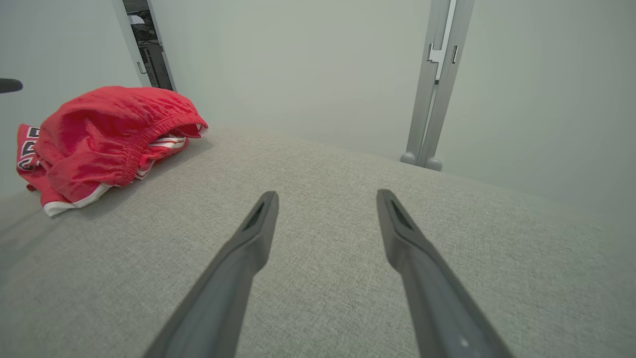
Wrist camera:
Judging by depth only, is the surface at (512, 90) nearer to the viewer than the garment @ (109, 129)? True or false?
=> false
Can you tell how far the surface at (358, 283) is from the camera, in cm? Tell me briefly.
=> The surface at (358, 283) is at a depth of 18.4 cm.
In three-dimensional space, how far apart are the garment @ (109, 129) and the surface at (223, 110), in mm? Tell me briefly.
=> From the garment @ (109, 129) to the surface at (223, 110) it is 711 mm.
